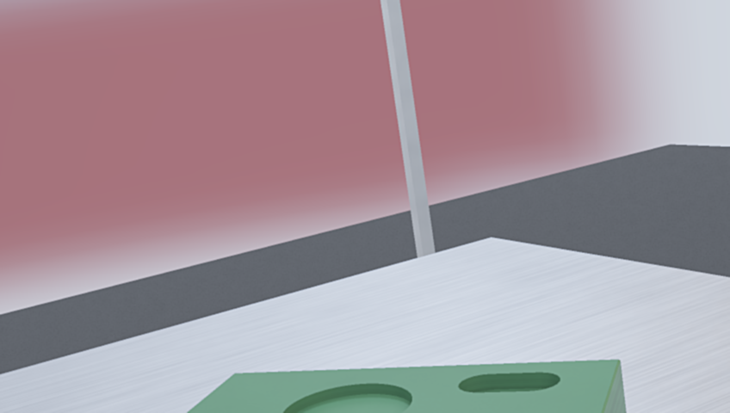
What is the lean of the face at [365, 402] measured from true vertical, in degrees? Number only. 90
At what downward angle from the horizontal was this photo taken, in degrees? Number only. 10
